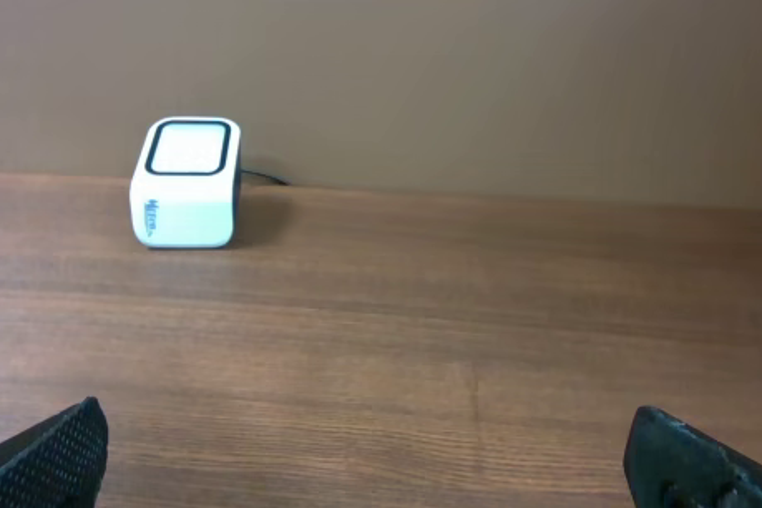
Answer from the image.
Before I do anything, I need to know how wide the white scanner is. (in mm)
94mm

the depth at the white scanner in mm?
479mm

